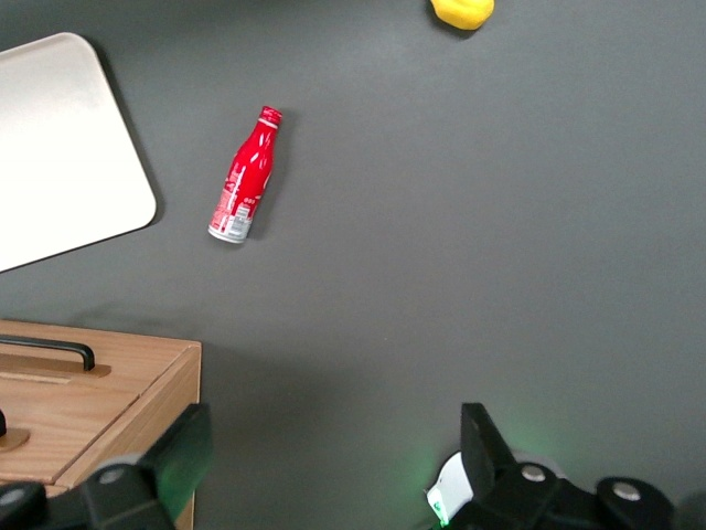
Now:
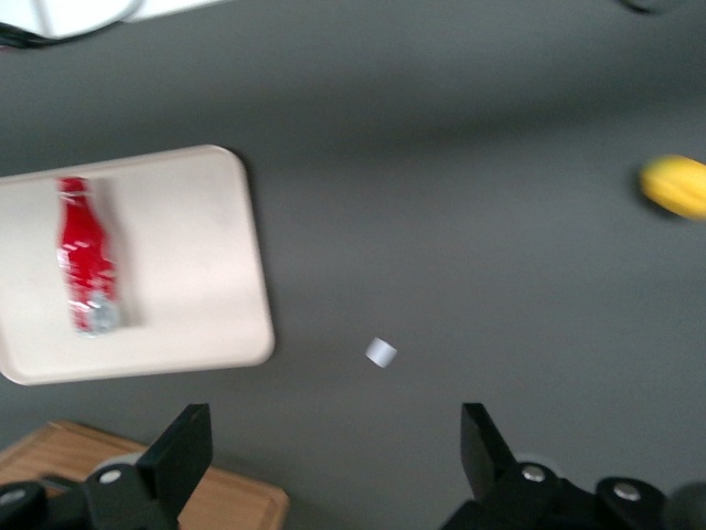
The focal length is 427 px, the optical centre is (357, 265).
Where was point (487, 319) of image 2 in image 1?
[337, 152]
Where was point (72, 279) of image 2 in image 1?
out of view
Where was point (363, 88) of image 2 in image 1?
out of view
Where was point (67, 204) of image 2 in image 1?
out of view
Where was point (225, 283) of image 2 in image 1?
[105, 160]
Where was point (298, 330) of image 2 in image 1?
[178, 192]
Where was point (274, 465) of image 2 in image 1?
[185, 320]
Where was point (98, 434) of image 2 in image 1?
[22, 322]
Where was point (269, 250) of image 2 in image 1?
[138, 123]
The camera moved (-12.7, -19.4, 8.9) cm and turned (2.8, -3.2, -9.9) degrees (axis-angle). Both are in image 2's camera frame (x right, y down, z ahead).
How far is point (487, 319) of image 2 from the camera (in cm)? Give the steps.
Same point in image 1: (337, 152)
Lens distortion: small
With the camera's turn undone = (337, 152) rotated by (-2.8, 3.2, 9.9) degrees = (379, 174)
Parallax in y = 174 - 319 = -145 px
Pixels from centre = 174 - 265 = -91 px
Depth = (focal length × move down - pixels from centre × move ahead) / parallax = (427 × (-19.4) - (-91) × 8.9) / (-145) = (-8283.8 - (-809.9)) / (-145) = -7473.9 / (-145) = 51.5 cm
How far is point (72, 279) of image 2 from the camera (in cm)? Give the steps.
Same point in image 1: out of view, so can't triangulate
Depth ≈ 50.3 cm
